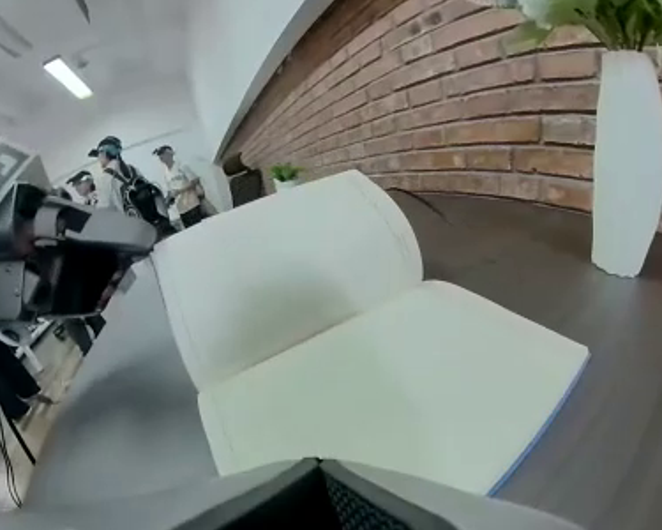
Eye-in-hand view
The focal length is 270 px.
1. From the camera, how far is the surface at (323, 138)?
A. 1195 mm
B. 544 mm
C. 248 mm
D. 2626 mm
A.
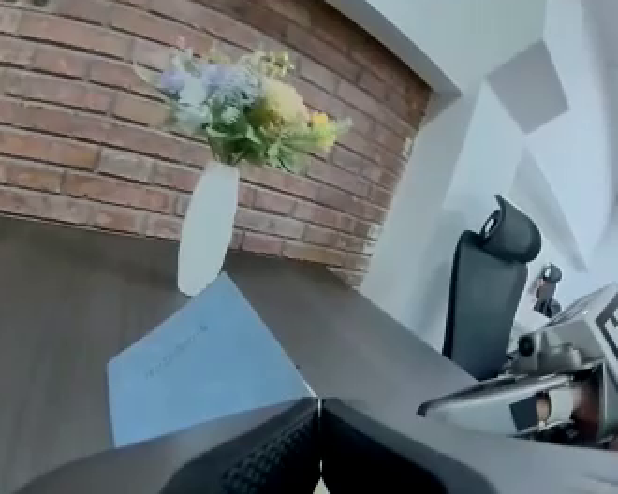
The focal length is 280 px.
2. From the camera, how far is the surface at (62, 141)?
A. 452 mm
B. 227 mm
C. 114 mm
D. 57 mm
A.
